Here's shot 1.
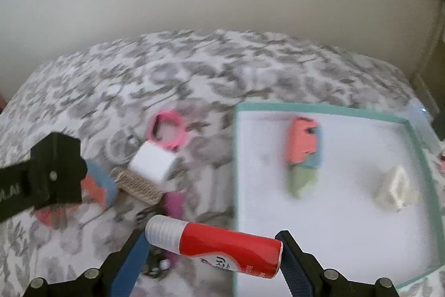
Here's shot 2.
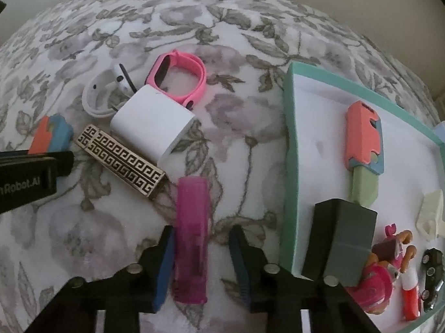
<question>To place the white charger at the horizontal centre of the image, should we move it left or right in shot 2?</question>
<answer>right</answer>
